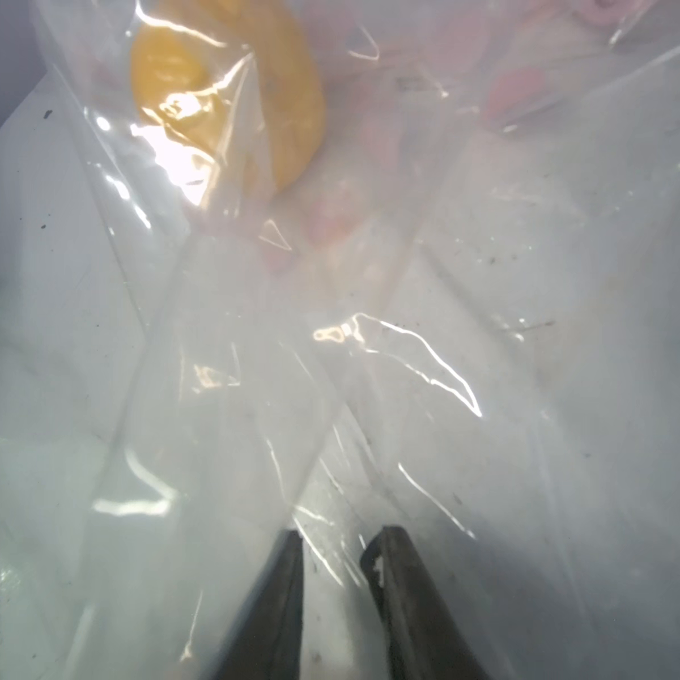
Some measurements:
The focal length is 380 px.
Q1. how much to move the arm left or right and up or down so it lines up with the zip-top bag @ column 332, row 353
Answer in cm.
A1. left: 0.3; up: 2.3

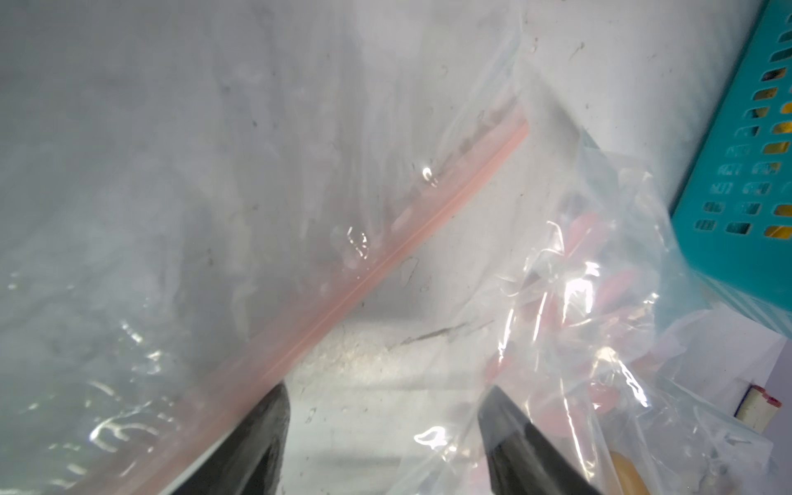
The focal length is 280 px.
Q2. how much to move the arm left or right and up or down so it lines up with the pink zip strip @ column 386, row 261
Answer in cm.
A2. left: 0.2; up: 3.8

